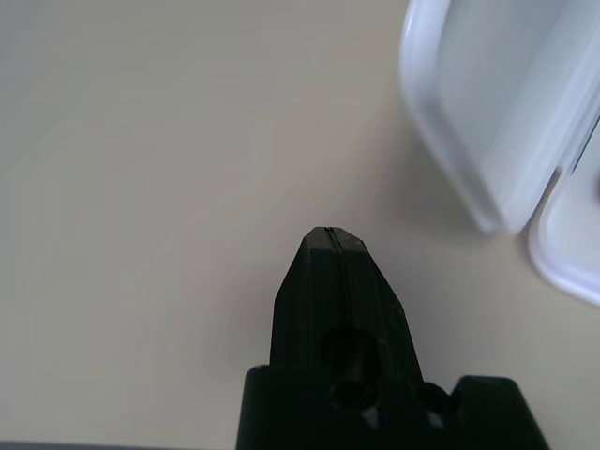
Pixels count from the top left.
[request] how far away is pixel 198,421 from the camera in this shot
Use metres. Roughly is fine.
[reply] 0.15
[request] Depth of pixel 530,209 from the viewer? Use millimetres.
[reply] 125
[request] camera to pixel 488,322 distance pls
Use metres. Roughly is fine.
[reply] 0.12
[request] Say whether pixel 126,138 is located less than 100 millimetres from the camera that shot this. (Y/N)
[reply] N.
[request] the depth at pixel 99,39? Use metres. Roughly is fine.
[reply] 0.28
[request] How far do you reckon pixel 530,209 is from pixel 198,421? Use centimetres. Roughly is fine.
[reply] 15
